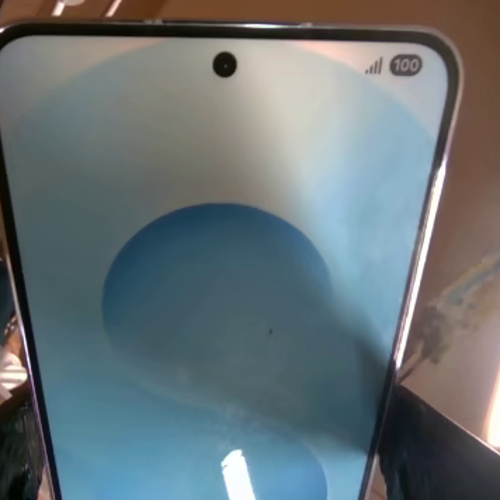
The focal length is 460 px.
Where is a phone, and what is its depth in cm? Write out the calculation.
Pixel: (216, 150)
Edge pixels: (9, 260), (422, 260)
Span in the image = 422 − 9 = 413 px
True span ≈ 7.1 cm
Depth = focal length × true span / span in the image = 460 × 7.1 / 413 = 7.9 cm
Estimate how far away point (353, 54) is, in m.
0.068
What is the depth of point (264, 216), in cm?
7.7
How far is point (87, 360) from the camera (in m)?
0.087
